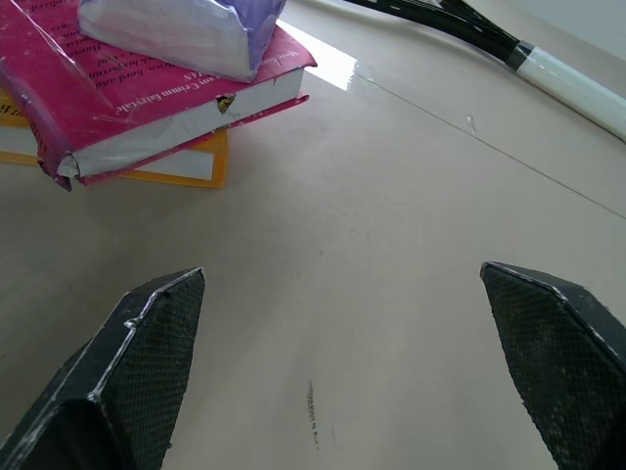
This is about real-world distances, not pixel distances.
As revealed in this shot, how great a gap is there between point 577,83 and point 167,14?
0.41 m

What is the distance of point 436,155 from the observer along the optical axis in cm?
30.0

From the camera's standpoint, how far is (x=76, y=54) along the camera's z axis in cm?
19.3

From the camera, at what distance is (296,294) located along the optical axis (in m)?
0.20

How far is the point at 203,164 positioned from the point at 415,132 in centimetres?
17.8

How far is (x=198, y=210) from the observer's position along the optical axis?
0.22 m

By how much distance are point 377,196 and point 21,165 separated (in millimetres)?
210

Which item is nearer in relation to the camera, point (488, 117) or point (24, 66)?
point (24, 66)

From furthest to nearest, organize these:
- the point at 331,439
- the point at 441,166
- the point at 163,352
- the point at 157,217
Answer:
the point at 441,166 > the point at 157,217 > the point at 331,439 > the point at 163,352

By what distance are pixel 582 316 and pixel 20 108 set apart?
223 millimetres

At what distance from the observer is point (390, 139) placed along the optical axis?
11.71 inches

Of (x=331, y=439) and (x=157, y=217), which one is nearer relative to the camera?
(x=331, y=439)

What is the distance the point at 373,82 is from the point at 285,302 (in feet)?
0.76

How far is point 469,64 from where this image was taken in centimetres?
40.6

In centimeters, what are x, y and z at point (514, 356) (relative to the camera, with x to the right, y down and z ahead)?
(4.6, 2.7, 8.6)

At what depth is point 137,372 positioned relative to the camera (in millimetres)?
65

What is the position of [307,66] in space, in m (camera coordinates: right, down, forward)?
(-0.002, -0.102, 0.230)

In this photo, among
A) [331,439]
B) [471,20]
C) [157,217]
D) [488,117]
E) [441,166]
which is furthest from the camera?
[471,20]

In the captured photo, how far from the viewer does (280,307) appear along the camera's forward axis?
19.4cm

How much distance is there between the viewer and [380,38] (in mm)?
387

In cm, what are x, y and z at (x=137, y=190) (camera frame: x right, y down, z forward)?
(-9.8, -2.6, 21.6)

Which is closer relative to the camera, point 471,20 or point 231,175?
point 231,175

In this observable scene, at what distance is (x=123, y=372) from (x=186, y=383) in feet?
0.09
